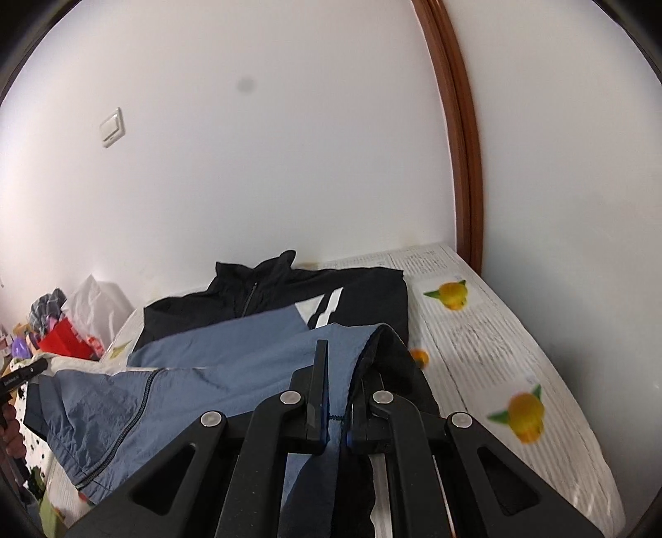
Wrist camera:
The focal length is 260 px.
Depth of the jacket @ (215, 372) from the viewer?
Approx. 322 mm
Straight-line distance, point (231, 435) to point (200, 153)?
Approx. 573 mm
